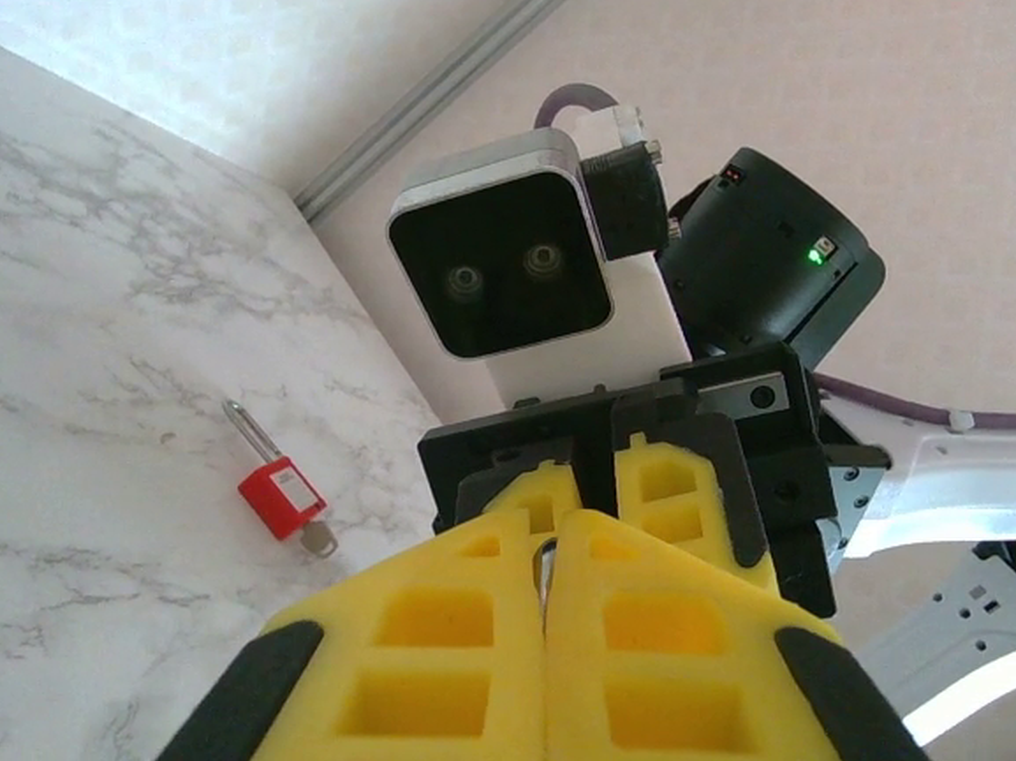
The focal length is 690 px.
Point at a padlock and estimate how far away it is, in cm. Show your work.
Location: (282, 497)
Endpoints: (248, 502), (292, 465)
Size in the image = √((292 - 248)² + (502 - 465)²) = 57 px
Real size ≈ 3.7 cm
Depth = focal length · real size / size in the image = 690 · 3.7 / 57 = 44.8 cm
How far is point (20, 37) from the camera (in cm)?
56.3
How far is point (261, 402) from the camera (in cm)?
52.7
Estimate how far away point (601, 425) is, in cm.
16.3
